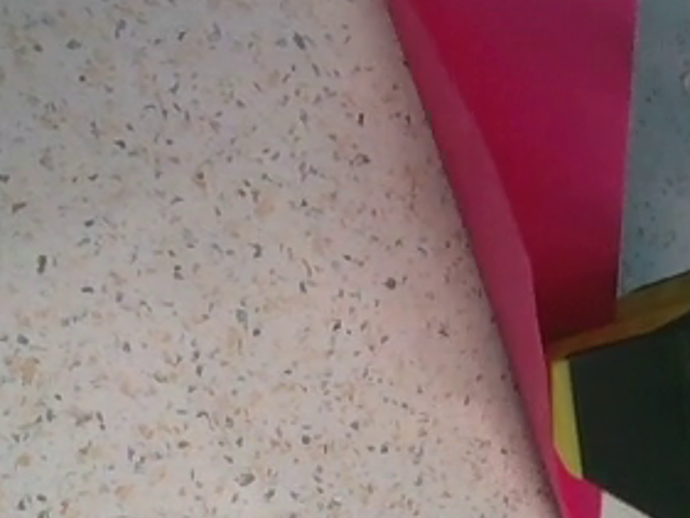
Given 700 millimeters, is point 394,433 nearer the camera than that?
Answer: yes
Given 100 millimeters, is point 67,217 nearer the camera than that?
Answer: no
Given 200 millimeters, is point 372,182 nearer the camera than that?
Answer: no
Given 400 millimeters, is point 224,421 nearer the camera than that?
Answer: yes
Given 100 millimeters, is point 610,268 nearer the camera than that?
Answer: no
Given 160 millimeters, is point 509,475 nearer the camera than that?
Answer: no
